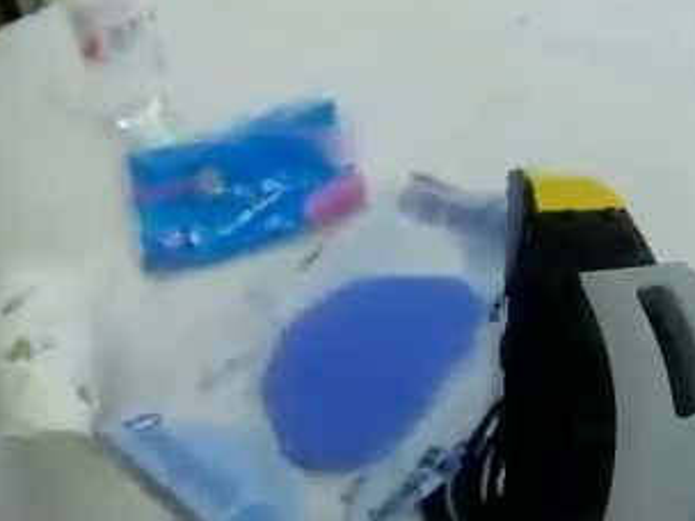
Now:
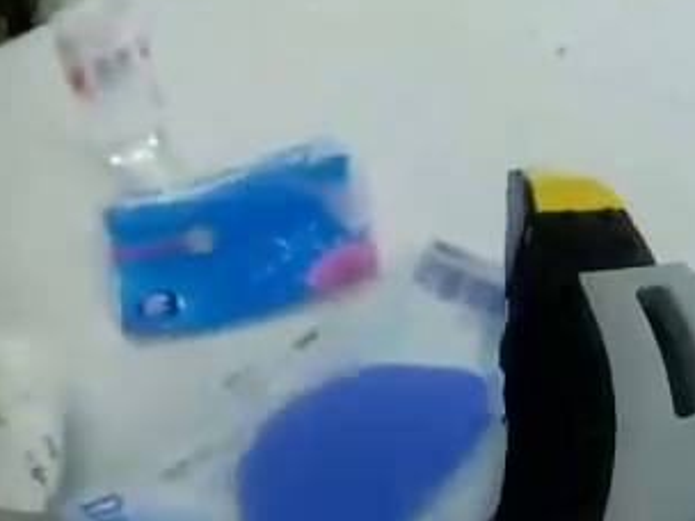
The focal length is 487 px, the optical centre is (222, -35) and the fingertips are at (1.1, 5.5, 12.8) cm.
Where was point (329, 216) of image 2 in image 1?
[321, 156]
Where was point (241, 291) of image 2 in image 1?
[248, 225]
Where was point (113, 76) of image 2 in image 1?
[126, 42]
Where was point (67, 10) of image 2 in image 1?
out of view
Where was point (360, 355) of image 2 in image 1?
[357, 270]
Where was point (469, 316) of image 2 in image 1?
[451, 235]
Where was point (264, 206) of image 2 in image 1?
[264, 150]
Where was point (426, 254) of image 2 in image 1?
[408, 185]
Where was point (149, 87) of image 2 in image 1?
[155, 56]
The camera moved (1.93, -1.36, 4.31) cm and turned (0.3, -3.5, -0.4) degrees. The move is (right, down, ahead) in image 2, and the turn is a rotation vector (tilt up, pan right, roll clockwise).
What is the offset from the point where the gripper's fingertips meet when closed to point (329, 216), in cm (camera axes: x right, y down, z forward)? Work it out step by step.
Match in image 1: (321, 156)
Lens distortion: too large to triangulate
Estimated depth ≈ 21.7 cm
Right of the camera ≈ 5.4 cm
Down from the camera ≈ 12.6 cm
Offset = (right, down, depth) - fingertips = (5.4, 12.6, 21.7) - (1.1, 5.5, 12.8) = (4.3, 7.1, 8.9) cm
Between the fingers? no
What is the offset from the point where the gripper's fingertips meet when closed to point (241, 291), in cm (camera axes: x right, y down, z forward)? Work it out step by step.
Match in image 1: (248, 225)
Lens distortion: too large to triangulate
Estimated depth ≈ 19.5 cm
Right of the camera ≈ 0.9 cm
Down from the camera ≈ 15.6 cm
Offset = (right, down, depth) - fingertips = (0.9, 15.6, 19.5) - (1.1, 5.5, 12.8) = (-0.2, 10.1, 6.7) cm
Between the fingers? no
